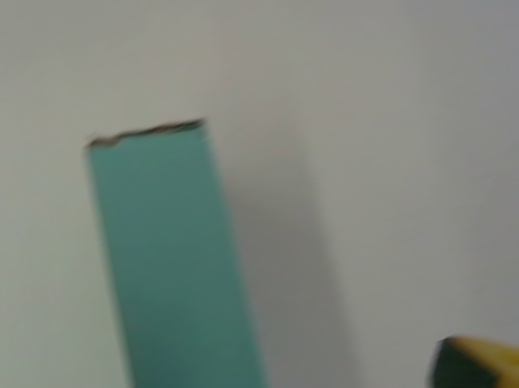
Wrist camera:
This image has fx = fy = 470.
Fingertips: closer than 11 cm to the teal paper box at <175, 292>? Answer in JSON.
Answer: {"value": true}
